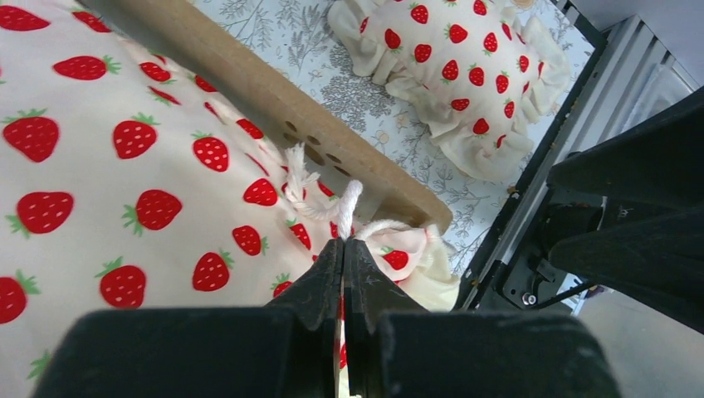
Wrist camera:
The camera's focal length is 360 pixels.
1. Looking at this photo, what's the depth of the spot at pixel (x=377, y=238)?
roughly 200 mm
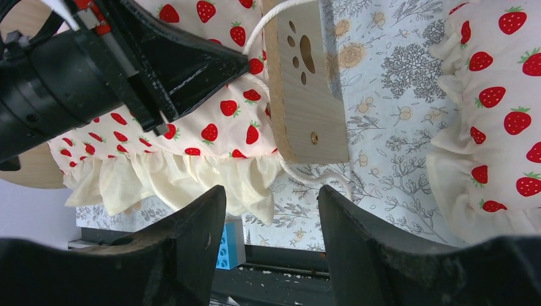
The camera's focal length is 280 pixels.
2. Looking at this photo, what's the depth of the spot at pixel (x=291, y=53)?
roughly 234 mm
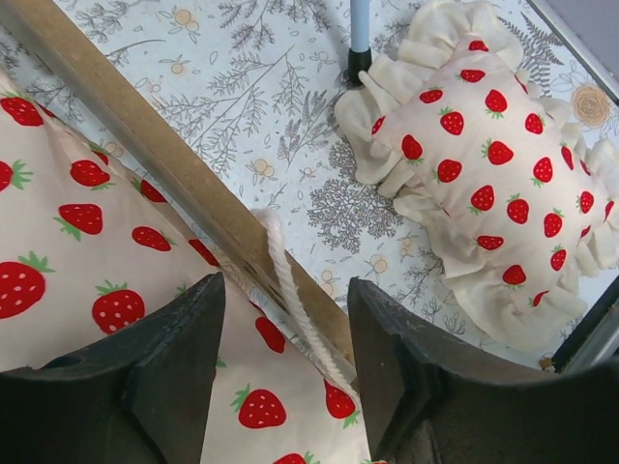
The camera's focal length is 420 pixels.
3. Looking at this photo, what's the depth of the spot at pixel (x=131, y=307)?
roughly 129 mm
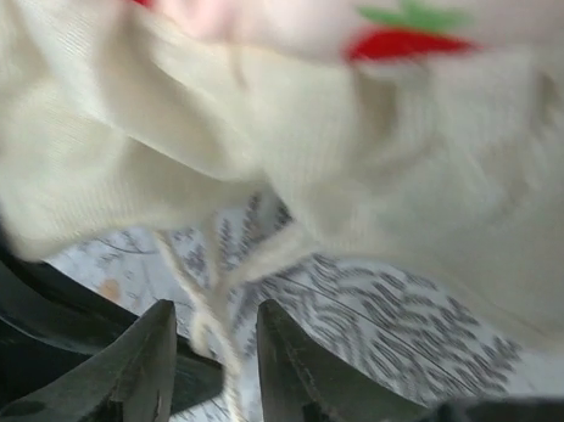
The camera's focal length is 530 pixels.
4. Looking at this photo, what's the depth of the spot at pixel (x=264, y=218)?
roughly 235 mm
